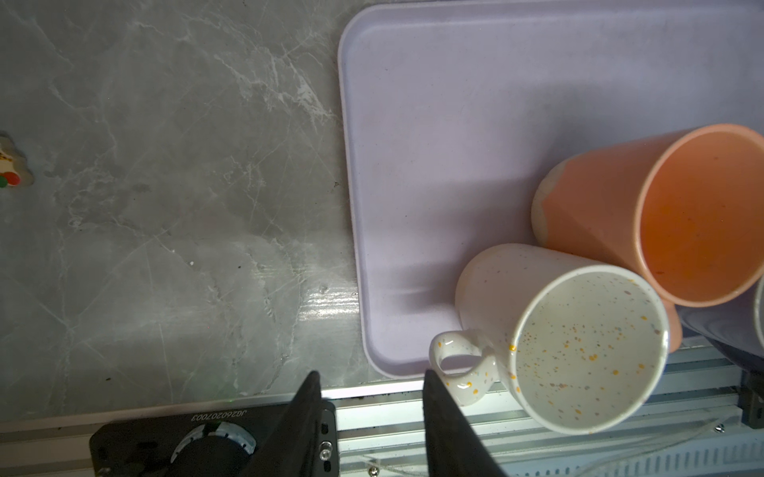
From the camera's view, which side of the white speckled mug at (563,318) should I push, left or right, to slide it away from the orange mug at (688,225)?
Answer: Right.
If the orange mug at (688,225) were nudged slightly to the right from the camera's view, would the orange mug at (688,225) and the white speckled mug at (563,318) end up closer together or further apart?
Answer: Further apart.
If this image were a map with north pointing up, which of the orange mug at (688,225) or the white speckled mug at (563,318) would lie further north?
Answer: The orange mug.
